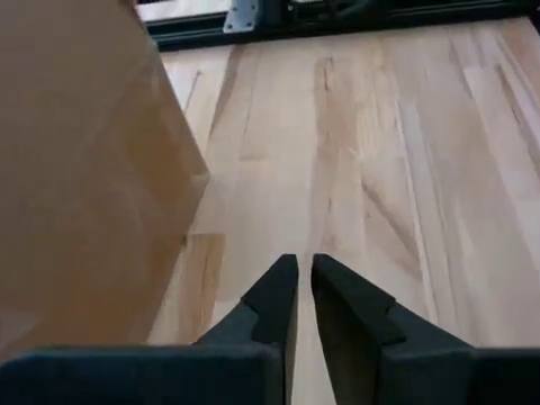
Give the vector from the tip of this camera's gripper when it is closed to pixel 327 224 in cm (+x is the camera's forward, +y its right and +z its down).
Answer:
(24.6, 4.6, 0.1)

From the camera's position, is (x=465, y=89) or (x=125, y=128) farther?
(x=465, y=89)

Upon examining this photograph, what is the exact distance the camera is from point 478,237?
0.322 metres

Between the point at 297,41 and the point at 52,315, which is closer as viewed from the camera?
the point at 52,315

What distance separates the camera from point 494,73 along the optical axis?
452 millimetres

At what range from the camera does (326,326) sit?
9.0cm

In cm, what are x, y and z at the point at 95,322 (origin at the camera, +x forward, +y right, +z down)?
(24.9, -12.1, 8.3)

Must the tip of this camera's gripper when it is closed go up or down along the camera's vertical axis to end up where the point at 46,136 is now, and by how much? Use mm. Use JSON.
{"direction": "up", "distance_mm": 58}

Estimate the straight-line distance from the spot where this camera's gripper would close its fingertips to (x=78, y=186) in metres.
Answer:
0.181

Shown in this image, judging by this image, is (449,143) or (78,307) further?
(449,143)

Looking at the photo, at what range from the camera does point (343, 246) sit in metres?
0.337

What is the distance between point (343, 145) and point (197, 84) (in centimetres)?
24.4

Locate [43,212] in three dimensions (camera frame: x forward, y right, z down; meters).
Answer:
(0.207, -0.129, 0.006)

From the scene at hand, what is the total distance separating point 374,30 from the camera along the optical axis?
55.0 centimetres

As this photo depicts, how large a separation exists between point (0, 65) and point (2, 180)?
0.057m

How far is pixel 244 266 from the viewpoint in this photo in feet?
1.117

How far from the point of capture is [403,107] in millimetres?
439

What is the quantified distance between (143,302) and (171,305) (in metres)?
0.030

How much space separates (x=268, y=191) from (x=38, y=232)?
227 millimetres

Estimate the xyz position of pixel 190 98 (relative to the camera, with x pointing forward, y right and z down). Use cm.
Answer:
(51.1, -11.1, -14.6)

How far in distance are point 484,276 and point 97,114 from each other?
0.323m

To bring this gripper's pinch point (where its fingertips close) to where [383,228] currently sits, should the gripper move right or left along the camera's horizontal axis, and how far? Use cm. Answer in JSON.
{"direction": "right", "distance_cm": 9.6}

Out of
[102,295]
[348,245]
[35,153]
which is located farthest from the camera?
[348,245]

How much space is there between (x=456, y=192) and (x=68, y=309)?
34.3 centimetres

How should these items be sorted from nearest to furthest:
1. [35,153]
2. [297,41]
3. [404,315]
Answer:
[404,315] < [35,153] < [297,41]

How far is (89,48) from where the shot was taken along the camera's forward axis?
0.762ft

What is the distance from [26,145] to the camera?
19.5 cm
